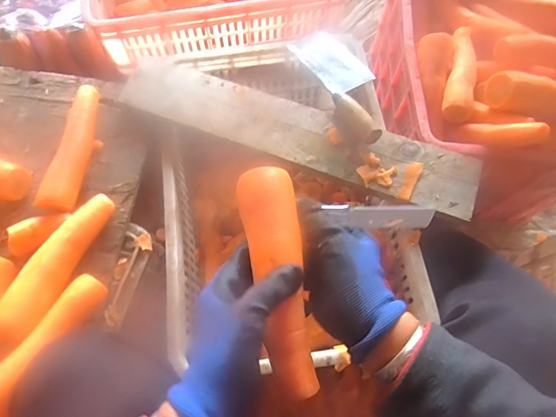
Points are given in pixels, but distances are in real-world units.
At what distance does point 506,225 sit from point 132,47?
0.843 meters

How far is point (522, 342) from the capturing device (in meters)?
0.343

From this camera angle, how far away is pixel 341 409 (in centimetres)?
68.4

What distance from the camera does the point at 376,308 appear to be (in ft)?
1.014

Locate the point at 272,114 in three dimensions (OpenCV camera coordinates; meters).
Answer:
(-0.008, -0.146, 0.585)

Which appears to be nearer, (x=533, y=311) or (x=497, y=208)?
(x=533, y=311)

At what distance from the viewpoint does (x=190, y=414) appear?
0.258 meters

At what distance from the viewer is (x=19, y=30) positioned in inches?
28.53

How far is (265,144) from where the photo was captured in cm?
56.2

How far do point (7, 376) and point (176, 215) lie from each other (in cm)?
26.7

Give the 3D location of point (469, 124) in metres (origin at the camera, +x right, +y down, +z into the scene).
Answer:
(0.301, -0.133, 0.594)

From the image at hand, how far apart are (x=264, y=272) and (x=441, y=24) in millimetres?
626

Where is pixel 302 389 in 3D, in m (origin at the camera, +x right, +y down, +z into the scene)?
(0.020, 0.150, 0.313)

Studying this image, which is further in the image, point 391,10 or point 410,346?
point 391,10

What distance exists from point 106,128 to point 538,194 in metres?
0.739

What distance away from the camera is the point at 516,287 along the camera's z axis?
1.309 ft

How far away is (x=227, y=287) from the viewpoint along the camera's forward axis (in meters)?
0.318

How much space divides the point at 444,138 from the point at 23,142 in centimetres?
66.5

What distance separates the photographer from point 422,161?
21.66 inches

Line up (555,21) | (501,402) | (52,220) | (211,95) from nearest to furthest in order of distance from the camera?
1. (501,402)
2. (52,220)
3. (211,95)
4. (555,21)

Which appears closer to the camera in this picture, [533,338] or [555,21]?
[533,338]

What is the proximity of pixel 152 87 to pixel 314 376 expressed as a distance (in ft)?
1.628

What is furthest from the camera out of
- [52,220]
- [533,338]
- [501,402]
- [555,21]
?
[555,21]
